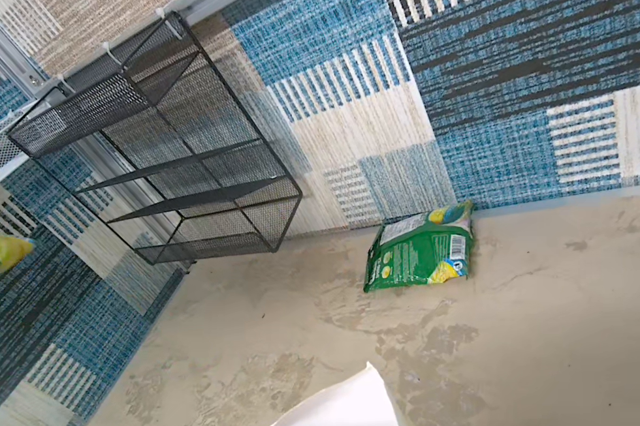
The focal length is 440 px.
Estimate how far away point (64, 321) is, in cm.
81.1
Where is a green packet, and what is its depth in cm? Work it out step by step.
Position in the image: (420, 248)
Endpoints: (366, 266), (473, 236)
Size in the image = sqrt((473 - 366)**2 + (266 - 236)**2) = 111 px
Actual size ~ 14.9 cm
Depth = focal length * actual size / size in the image = 440 * 14.9 / 111 = 59.1 cm
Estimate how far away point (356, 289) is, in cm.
64.6
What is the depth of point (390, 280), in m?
0.594
